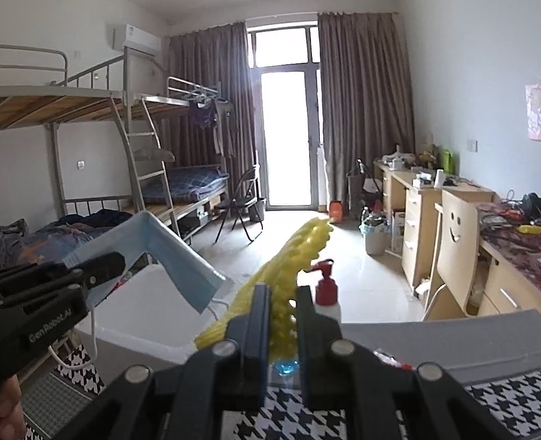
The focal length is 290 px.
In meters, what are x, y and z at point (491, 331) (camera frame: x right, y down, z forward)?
(0.403, 0.207, 0.382)

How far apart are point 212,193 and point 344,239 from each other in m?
1.617

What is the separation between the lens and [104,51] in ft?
8.010

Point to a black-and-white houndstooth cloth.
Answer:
[515, 388]

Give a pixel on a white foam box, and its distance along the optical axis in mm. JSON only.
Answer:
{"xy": [145, 313], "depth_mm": 390}

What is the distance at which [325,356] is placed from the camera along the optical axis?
0.242 feet

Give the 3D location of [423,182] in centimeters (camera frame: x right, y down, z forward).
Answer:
(98.1, -24.3, 164.9)

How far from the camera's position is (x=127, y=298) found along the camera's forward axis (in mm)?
357

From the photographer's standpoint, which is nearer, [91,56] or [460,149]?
[460,149]

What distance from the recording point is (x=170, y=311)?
15.77 inches

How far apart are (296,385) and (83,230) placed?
5.932 feet

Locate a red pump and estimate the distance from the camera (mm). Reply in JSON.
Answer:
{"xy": [327, 289], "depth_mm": 316}

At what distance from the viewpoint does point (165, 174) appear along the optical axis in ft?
6.728

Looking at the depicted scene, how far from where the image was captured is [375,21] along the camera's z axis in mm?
2943

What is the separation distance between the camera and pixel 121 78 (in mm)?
2773

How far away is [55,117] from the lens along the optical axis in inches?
69.85

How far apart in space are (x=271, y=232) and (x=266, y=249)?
0.438 metres

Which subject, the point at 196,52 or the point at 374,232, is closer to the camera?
the point at 374,232

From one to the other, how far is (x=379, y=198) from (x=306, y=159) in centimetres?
126.6

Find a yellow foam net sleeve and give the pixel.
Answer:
(295,256)

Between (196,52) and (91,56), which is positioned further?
(196,52)
